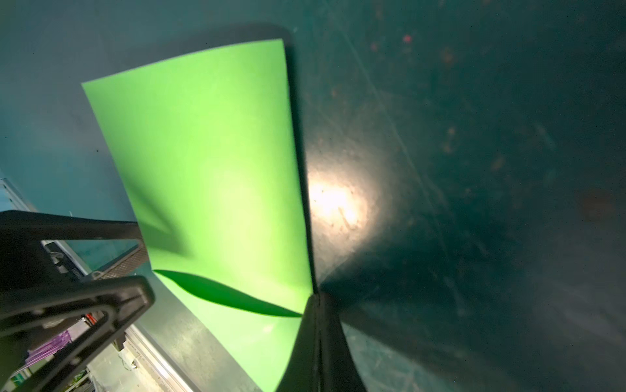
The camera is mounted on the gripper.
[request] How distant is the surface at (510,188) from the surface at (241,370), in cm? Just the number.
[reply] 19.1
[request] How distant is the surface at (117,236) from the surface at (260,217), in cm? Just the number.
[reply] 11.0
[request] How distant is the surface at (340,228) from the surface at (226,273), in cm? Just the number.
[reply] 6.9
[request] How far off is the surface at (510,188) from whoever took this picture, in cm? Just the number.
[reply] 5.3
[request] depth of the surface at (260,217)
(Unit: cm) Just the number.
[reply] 8.9
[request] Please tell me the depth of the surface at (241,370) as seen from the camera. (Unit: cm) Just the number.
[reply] 15.8
